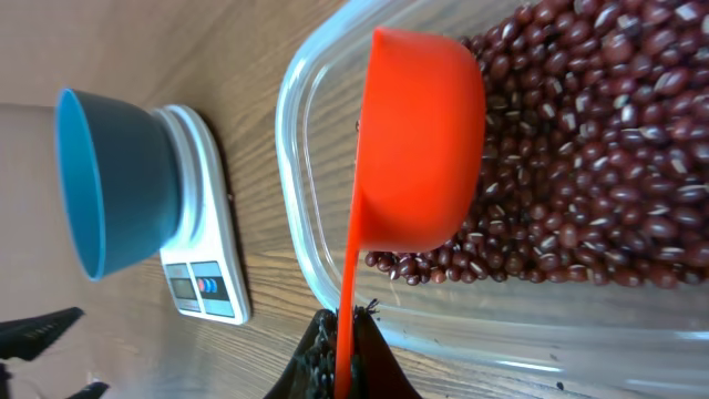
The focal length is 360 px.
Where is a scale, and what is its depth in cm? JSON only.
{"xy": [197, 254], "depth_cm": 34.5}
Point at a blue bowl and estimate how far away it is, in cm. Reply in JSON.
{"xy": [119, 181], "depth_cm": 26.4}
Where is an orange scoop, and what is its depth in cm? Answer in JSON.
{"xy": [422, 121], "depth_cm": 9.2}
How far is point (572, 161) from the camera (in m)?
0.12
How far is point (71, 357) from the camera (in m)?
0.92
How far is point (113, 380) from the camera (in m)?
0.78
